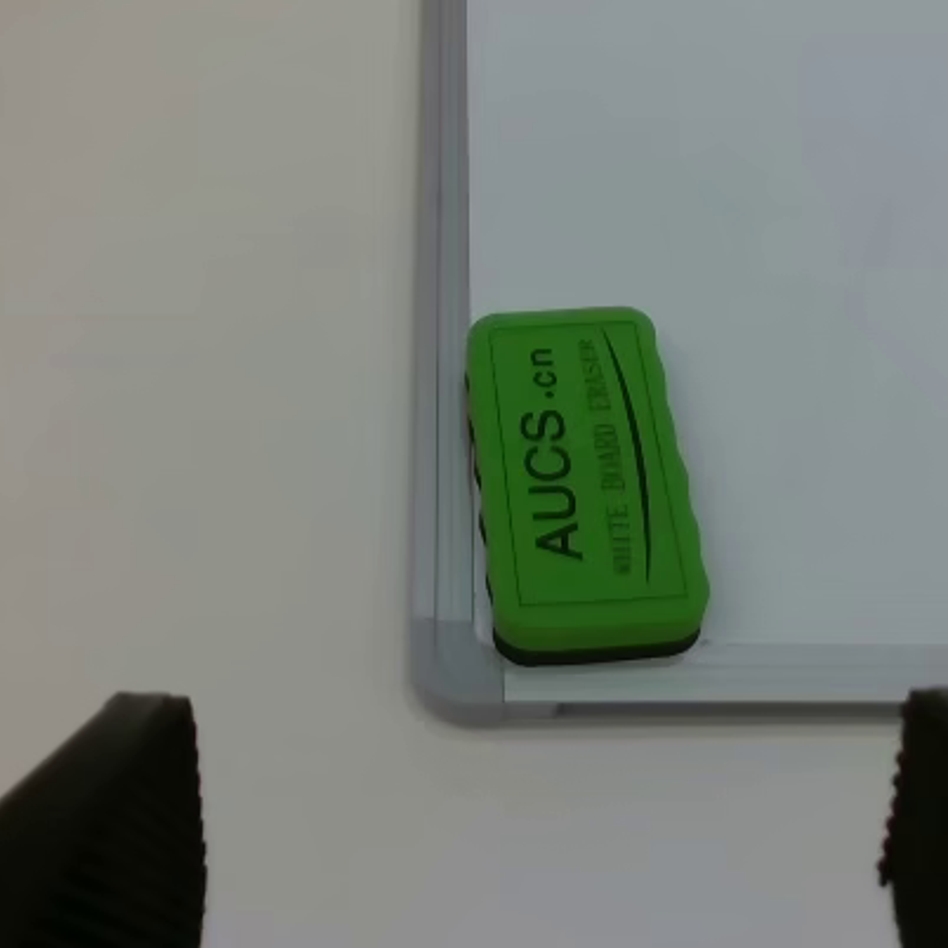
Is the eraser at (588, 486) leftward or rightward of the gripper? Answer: right
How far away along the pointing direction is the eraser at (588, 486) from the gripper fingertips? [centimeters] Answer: 26.7
